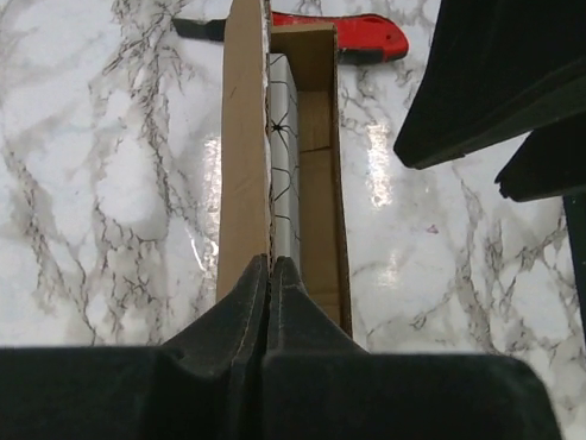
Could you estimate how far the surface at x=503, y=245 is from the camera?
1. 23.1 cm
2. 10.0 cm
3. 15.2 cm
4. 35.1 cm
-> 4
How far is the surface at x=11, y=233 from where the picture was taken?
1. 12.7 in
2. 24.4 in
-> 1
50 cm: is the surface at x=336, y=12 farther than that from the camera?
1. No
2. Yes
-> 1
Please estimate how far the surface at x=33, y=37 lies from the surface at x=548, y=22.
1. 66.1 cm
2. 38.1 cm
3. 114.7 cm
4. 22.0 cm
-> 2
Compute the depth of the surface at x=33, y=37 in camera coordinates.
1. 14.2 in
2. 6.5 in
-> 1
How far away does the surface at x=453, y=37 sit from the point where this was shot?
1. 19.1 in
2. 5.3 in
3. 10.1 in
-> 2
